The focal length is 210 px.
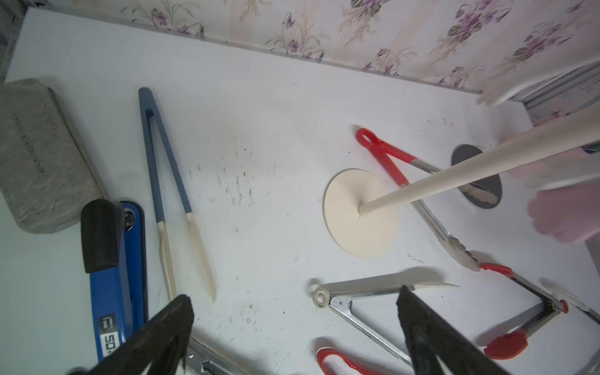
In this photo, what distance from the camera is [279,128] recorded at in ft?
1.16

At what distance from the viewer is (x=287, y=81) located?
0.39m

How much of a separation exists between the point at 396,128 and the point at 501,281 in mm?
338

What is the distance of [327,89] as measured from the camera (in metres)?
0.41

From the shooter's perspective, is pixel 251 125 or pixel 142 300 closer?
pixel 142 300

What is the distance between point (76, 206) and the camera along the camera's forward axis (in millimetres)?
218

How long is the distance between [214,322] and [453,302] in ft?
1.25

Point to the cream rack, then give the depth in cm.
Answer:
[357,233], 33.6 cm

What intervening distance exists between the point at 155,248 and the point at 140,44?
0.962 feet

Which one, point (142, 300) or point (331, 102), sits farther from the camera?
point (331, 102)

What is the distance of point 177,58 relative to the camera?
0.33 m

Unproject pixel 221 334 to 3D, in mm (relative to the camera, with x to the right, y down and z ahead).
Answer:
(-89, 167, 250)

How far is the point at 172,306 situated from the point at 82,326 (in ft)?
0.76

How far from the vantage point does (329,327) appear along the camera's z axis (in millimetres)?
287

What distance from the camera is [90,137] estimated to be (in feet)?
0.88

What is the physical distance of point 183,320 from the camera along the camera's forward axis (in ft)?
0.29

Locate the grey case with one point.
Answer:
(42, 152)

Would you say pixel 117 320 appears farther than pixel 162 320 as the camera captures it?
Yes

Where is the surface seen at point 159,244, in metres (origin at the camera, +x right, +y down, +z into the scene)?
(-0.167, 0.068, 0.256)
